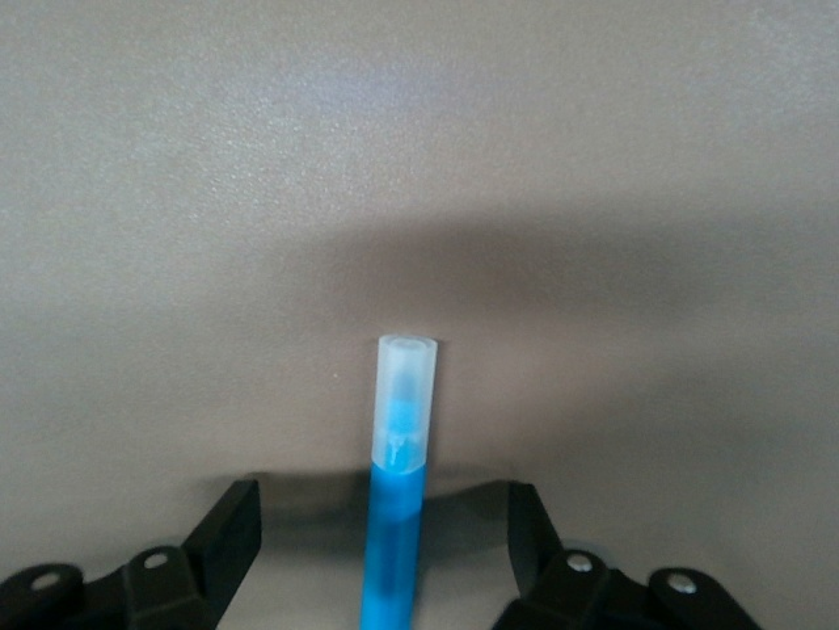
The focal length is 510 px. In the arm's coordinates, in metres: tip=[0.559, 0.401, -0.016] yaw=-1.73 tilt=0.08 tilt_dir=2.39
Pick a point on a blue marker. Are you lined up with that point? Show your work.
Blue marker: at (396, 513)
Spot straight below the gripper: (389, 501)
Error right in the picture ≈ 0.005 m
Error up in the picture ≈ 0.008 m (measured parallel to the ground, though from here the point appears below the landing spot)
Picture right, in the arm's axes = (cos(yaw), sin(yaw)) = (cos(-1.73), sin(-1.73)) = (-0.159, -0.987)
Picture up, in the arm's axes = (-sin(yaw), cos(yaw)) = (0.987, -0.159)
Move = error right × picture right + error up × picture up = 0.005 × (-0.159, -0.987) + 0.008 × (0.987, -0.159) = (0.007, -0.006) m
Goal = tip + move = (0.559, 0.401) + (0.007, -0.006) = (0.566, 0.395) m
Distance to move = √(0.007² + (-0.006)²) = 0.009 m
Lined up (within 0.02 m)? 0.009 < 0.02, so yes
